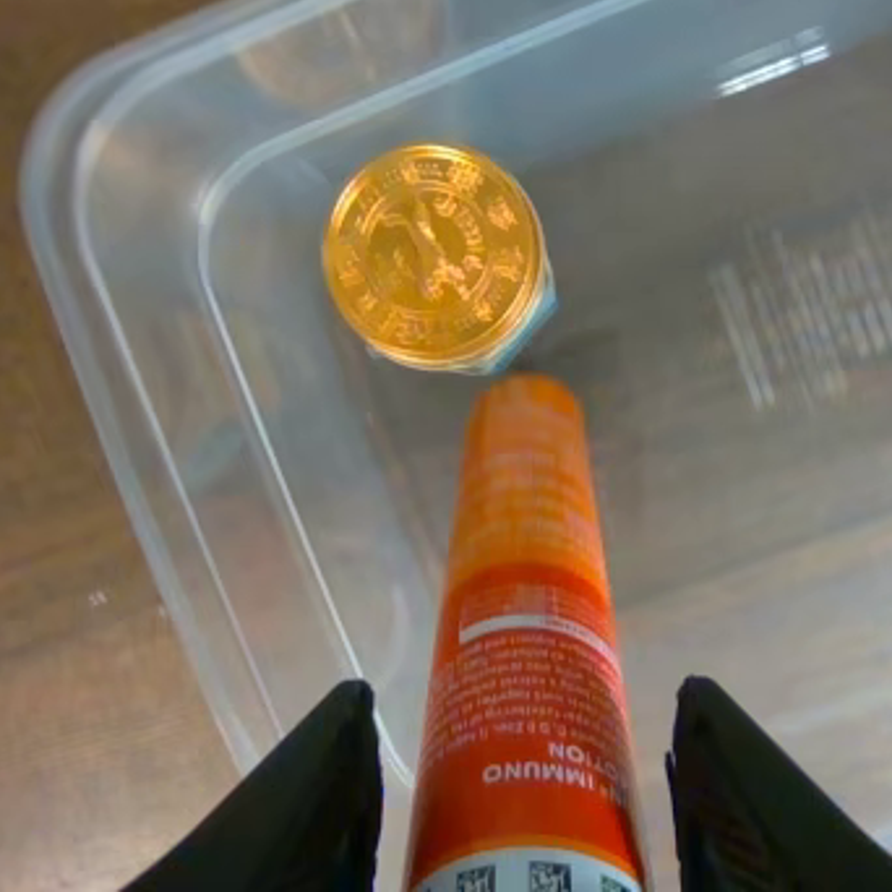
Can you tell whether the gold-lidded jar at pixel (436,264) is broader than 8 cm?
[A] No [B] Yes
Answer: [A] No
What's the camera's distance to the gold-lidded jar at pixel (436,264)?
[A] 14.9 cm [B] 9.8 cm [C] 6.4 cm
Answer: [A] 14.9 cm
